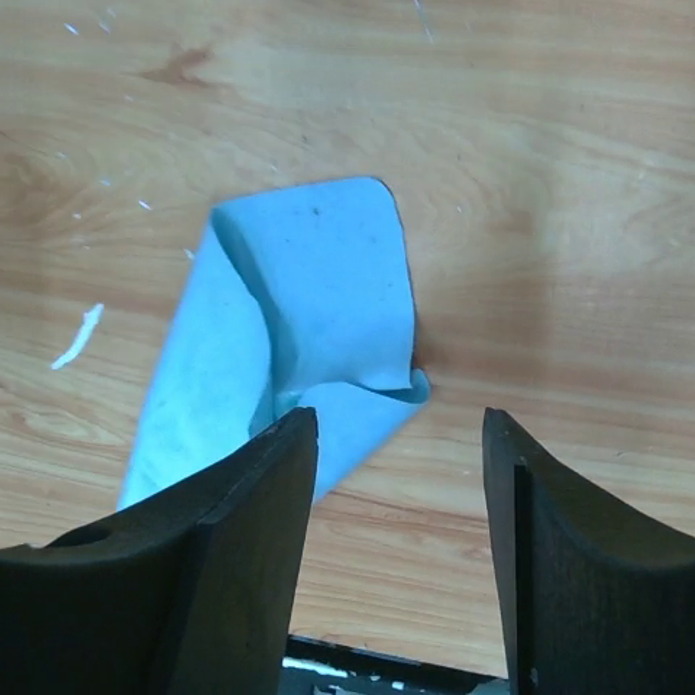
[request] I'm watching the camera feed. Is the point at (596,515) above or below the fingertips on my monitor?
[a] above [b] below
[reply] [b]
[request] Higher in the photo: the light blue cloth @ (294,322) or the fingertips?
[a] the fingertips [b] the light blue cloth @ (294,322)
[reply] [b]
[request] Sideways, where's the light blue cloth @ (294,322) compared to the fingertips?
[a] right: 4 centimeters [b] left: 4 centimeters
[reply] [b]
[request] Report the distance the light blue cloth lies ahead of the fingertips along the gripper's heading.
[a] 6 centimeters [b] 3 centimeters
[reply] [a]
